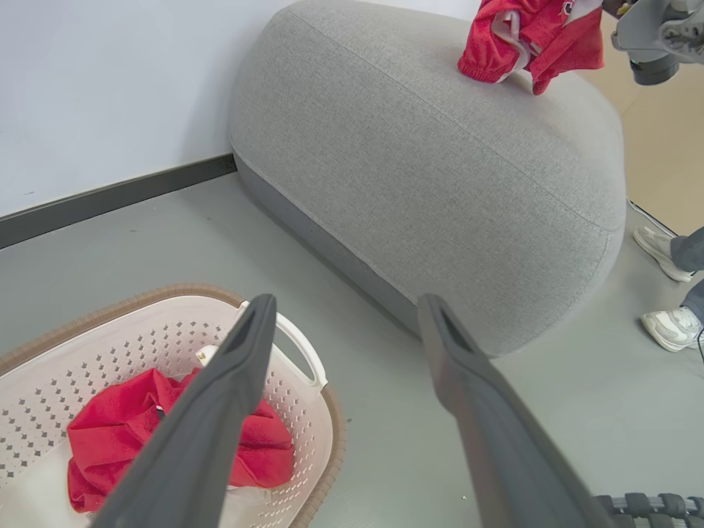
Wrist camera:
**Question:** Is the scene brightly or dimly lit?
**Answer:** Brightly and evenly lit

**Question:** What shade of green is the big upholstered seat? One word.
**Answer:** Grey

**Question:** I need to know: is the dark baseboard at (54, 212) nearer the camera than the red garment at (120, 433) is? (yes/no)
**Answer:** no

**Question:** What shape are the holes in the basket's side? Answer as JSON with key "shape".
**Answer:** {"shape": "diamond"}

